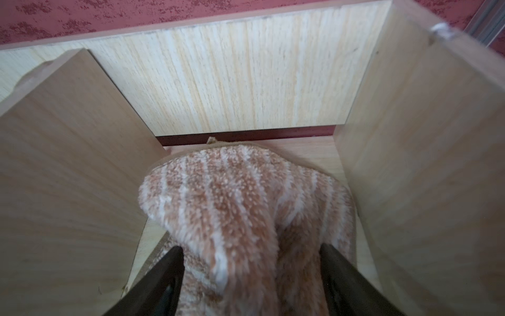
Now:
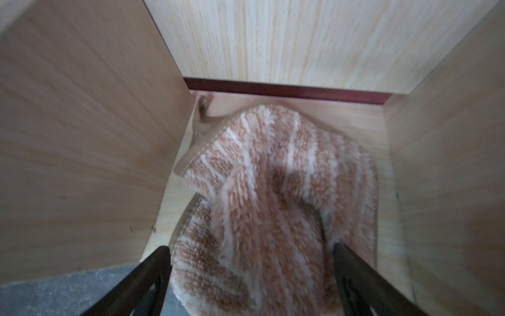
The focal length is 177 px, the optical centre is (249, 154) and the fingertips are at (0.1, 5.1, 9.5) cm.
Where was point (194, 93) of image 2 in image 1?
[168, 149]
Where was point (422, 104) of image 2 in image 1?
[354, 130]
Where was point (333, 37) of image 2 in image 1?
[268, 91]
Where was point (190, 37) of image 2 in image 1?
[156, 105]
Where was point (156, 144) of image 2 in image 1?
[128, 199]
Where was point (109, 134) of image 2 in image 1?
[78, 195]
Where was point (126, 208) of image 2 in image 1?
[93, 268]
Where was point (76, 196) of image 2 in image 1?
[39, 259]
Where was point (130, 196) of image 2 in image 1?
[98, 254]
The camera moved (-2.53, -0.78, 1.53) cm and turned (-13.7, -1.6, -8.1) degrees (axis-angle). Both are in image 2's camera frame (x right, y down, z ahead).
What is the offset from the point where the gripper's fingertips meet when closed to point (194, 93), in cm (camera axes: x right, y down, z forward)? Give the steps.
Same point in image 1: (168, 149)
Lens distortion: small
Without the rotation = (168, 149) rotated by (13.7, 1.6, 8.1) degrees = (175, 94)
Parallax in x = 175 − 194 = -19 px
Pixels from centre = 175 − 249 = -74 px
Depth = (focal length × move right − pixels from centre × move ahead) ÷ parallax = (177 × (-2.53) − (-74) × 1.53) ÷ (-19) = (-447.81 − (-113.22)) ÷ (-19) = -334.59 ÷ (-19) = 17.6 cm
Right of the camera ≈ -5.5 cm
Down from the camera ≈ -5.6 cm
Offset = (right, down, depth) − fingertips = (-5.5, -5.6, 17.6) − (0.1, 5.1, 9.5) = (-5.6, -10.7, 8.1) cm
Would the fingertips close on that exact spot? no
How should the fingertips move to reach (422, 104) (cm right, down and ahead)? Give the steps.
Same point in image 1: (354, 130)
Lens distortion: small
Without the rotation = (354, 130) rotated by (13.7, 1.6, 8.1) degrees = (372, 101)
Parallax in x = 372 − 422 = -50 px
Pixels from centre = 372 − 249 = 123 px
Depth = (focal length × move right − pixels from centre × move ahead) ÷ parallax = (177 × (-2.53) − 123 × 1.53) ÷ (-50) = (-447.81 − 188.19) ÷ (-50) = -636 ÷ (-50) = 12.7 cm
Right of the camera ≈ 12.5 cm
Down from the camera ≈ -3.3 cm
Offset = (right, down, depth) − fingertips = (12.5, -3.3, 12.7) − (0.1, 5.1, 9.5) = (12.4, -8.4, 3.2) cm
Would the fingertips close on that exact spot? no
